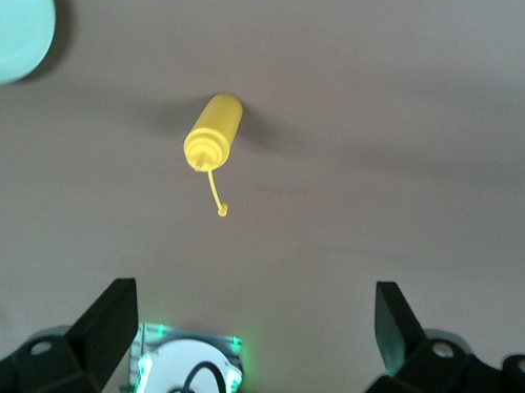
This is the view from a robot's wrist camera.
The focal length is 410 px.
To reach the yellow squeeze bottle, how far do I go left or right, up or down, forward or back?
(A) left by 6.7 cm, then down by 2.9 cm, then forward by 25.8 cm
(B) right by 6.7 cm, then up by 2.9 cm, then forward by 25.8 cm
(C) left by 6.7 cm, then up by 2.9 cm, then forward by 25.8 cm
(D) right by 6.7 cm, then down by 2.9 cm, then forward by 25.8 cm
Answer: C
